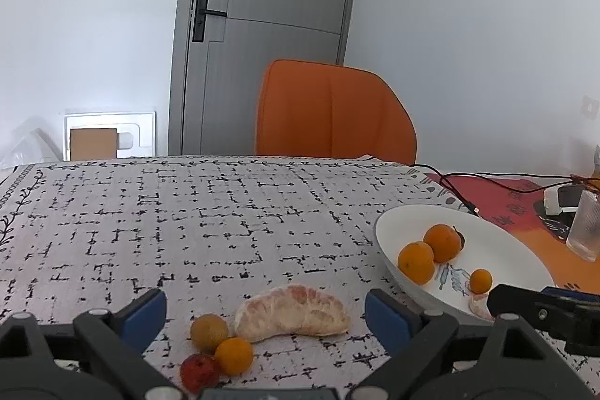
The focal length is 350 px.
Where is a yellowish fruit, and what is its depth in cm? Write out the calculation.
Location: (208, 332)
Endpoints: (194, 319), (220, 344)
Size in pixels = √((220 − 194)² + (344 − 319)²) = 36 px
Physical size ≈ 2.3 cm
Distance from the camera = focal length × physical size / size in pixels = 350 × 2.3 / 36 = 22.4 cm
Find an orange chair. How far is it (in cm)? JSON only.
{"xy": [335, 110], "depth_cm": 87.5}
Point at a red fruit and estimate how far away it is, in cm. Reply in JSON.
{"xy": [200, 372], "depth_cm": 18.5}
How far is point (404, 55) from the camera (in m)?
1.287
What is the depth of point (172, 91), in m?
1.580
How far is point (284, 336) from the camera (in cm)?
24.0
